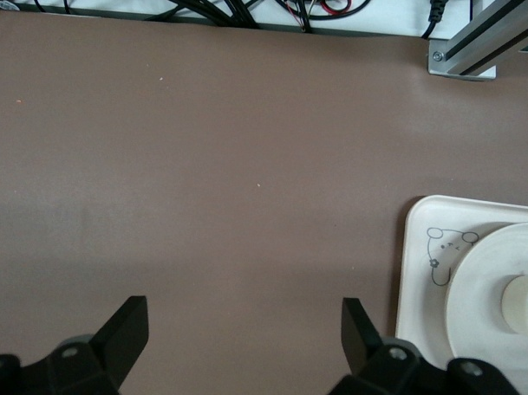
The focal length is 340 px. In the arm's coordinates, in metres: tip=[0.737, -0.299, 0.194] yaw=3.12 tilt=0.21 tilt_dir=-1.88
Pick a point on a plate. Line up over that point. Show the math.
Plate: pixel (506, 255)
Going straight down, the gripper lands at: (245, 270)
Gap right in the picture ≈ 0.291 m
Gap up in the picture ≈ 0.009 m
Picture right, in the arm's axes = (cos(yaw), sin(yaw)) = (cos(3.12), sin(3.12)) = (-1.000, 0.022)
Picture up, in the arm's axes = (-sin(yaw), cos(yaw)) = (-0.022, -1.000)
Move = gap right · picture right + gap up · picture up = 0.291 · (-1.000, 0.022) + 0.009 · (-0.022, -1.000) = (-0.291, -0.003) m
New position = tip + move = (0.737, -0.299) + (-0.291, -0.003) = (0.446, -0.302) m
Length of the move = √((-0.291)² + (-0.003)²) = 0.291 m
Lined up before moving (within 0.02 m)? 0.291 ≥ 0.02, so no
